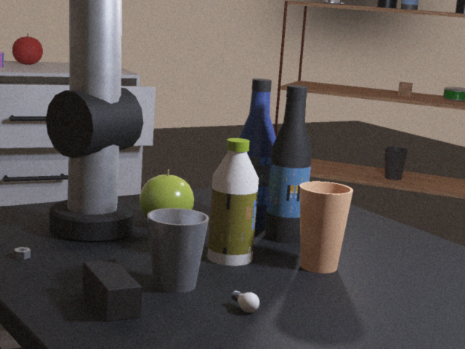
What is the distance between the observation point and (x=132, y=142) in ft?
3.966

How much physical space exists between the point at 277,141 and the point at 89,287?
39.0 centimetres

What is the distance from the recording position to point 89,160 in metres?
1.162

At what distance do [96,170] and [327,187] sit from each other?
1.067 feet

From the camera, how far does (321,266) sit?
43.42 inches

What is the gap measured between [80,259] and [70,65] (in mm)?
276

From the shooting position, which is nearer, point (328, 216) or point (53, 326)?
point (53, 326)

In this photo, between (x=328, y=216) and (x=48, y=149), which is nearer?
(x=328, y=216)

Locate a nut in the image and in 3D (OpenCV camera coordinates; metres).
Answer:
[22,253], at (-0.275, 0.103, 1.075)

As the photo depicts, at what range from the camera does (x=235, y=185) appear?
3.564 ft

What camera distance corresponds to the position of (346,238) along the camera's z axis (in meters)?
1.272

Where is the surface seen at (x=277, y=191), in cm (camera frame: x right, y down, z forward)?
(6.6, 2.5, 121.5)

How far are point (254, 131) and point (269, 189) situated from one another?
95 millimetres

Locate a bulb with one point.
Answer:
(246, 301)

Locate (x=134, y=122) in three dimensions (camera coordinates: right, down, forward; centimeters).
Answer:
(-14.1, -7.5, 118.6)

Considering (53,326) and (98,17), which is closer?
(53,326)

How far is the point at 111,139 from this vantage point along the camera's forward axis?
1159 mm

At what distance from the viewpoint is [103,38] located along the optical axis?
3.715 ft

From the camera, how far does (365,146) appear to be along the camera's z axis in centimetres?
612.3
